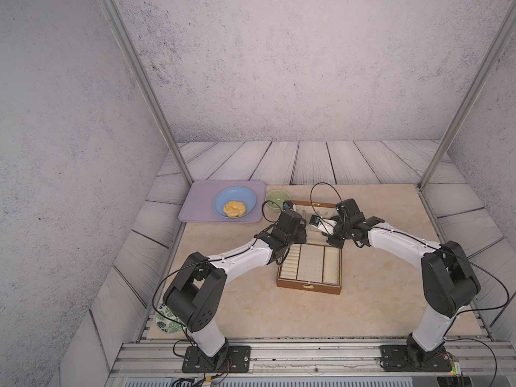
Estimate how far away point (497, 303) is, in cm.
82.5
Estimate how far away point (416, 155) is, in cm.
113.7
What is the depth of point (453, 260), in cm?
52.0
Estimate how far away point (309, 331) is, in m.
0.804
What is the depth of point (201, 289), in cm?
46.2
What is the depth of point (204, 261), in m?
0.494
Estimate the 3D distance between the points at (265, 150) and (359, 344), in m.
0.840
